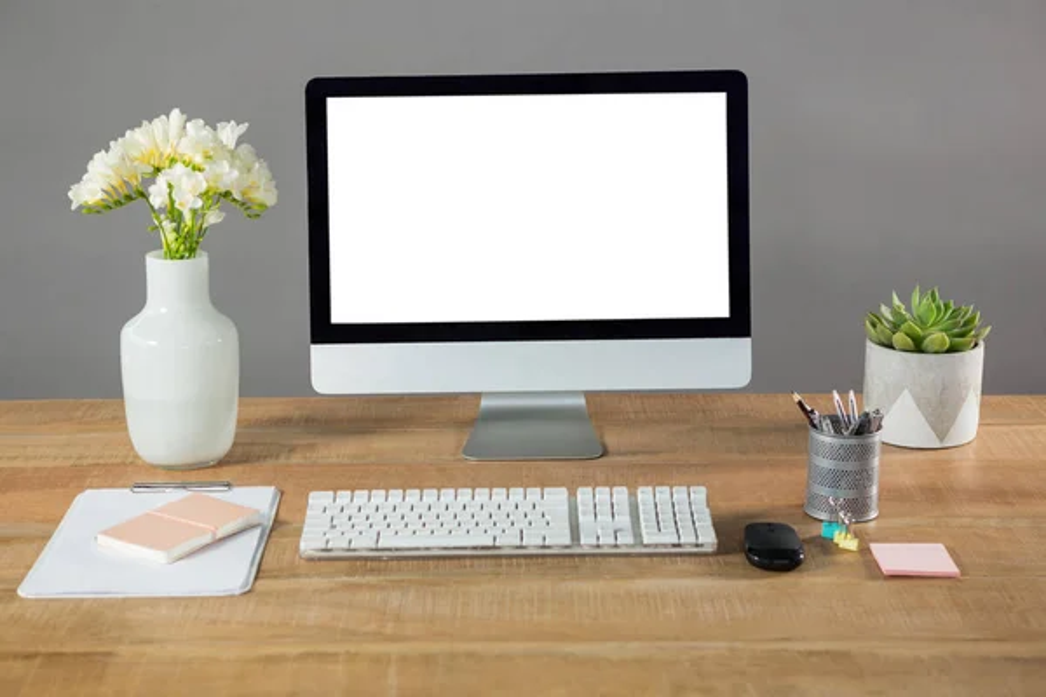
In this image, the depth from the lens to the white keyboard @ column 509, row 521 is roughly 224.9cm.
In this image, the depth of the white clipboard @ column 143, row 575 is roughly 215.0cm.
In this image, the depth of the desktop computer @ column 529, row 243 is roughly 253.4cm.
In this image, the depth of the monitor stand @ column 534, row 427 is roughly 259.3cm.
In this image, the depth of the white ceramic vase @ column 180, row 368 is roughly 245.1cm.
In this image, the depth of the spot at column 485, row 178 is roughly 252.7cm.
